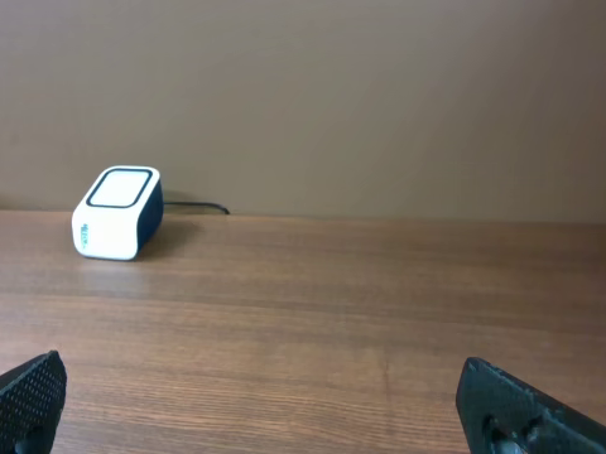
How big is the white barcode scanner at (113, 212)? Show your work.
Actual size ≈ 11.0 cm
Edges: (73, 212), (162, 212)
Size in the image = 162 − 73 = 89 px
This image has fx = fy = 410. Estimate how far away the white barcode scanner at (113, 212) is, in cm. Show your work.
Depth = focal length × actual size / size in the image = 410 × 11.0 / 89 = 50.7 cm
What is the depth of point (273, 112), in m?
0.570
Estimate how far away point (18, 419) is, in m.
0.078
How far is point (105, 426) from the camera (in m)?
0.296
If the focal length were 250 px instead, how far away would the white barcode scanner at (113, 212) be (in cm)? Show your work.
Depth = focal length × actual size / size in the image = 250 × 11.0 / 89 = 30.9 cm
